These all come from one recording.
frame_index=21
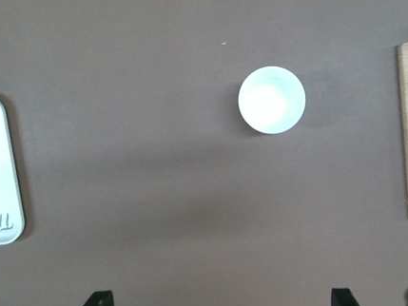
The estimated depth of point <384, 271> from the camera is 49.3cm.
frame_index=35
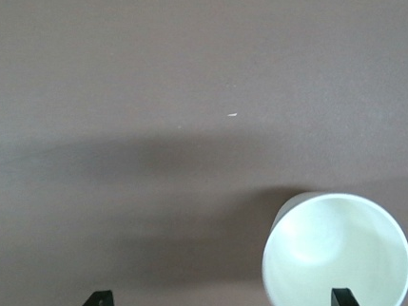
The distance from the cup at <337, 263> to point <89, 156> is 19.6cm.
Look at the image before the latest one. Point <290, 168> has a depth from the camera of 50.1cm.
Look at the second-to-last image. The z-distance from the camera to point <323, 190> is 49.6cm.
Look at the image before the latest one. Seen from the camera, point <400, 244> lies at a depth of 48.6cm.
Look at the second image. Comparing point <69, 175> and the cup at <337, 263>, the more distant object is point <69, 175>.
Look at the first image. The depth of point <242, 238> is 52.2cm.
